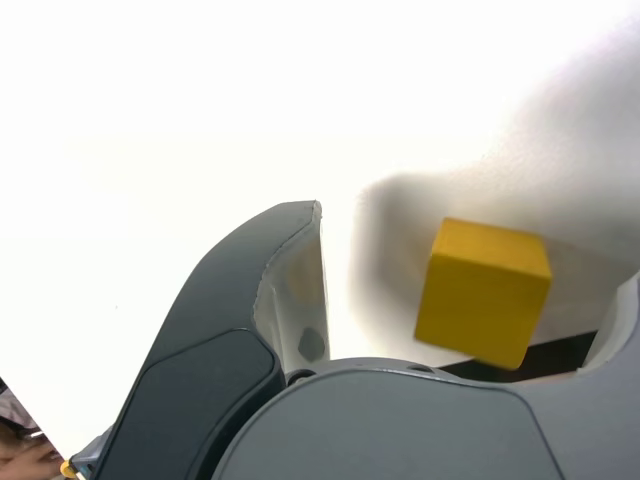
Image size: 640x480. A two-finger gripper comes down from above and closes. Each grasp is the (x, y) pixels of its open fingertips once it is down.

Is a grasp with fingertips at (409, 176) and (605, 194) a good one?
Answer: No

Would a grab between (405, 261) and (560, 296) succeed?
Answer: Yes

